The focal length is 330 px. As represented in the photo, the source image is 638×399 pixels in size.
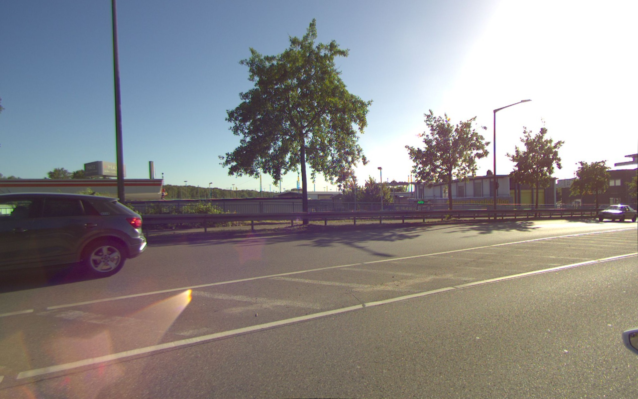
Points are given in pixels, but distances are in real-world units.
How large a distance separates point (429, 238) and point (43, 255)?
11440mm

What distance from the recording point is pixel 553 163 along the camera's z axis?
27.8 metres

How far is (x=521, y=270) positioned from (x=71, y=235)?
9.08 metres

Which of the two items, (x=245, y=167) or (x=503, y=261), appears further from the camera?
(x=245, y=167)

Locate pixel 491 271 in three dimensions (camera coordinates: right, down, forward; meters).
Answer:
(3.67, 1.44, 7.05)

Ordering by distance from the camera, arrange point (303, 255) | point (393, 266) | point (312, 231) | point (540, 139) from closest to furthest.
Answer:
1. point (393, 266)
2. point (303, 255)
3. point (312, 231)
4. point (540, 139)

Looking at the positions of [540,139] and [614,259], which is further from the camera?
[540,139]

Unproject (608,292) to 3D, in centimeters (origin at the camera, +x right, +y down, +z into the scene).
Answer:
(499, 151, 569)

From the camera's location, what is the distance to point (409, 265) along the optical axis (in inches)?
298

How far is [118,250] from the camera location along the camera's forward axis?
625cm

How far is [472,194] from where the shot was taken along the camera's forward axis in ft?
160

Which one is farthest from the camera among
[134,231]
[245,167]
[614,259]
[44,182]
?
[44,182]

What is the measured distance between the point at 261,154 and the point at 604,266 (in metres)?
13.8

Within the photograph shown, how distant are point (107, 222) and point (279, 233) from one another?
751cm

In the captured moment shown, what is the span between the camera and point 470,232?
1493 centimetres

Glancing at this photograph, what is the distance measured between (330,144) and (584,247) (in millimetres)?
12160

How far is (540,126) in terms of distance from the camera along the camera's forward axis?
2942cm

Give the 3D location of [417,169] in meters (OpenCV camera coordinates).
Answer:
(7.27, -2.38, 24.86)

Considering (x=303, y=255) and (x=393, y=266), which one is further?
(x=303, y=255)

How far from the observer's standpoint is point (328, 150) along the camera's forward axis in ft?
60.7

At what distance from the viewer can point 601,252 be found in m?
10.0

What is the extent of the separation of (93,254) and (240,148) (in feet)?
29.1

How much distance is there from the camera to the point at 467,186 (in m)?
48.8
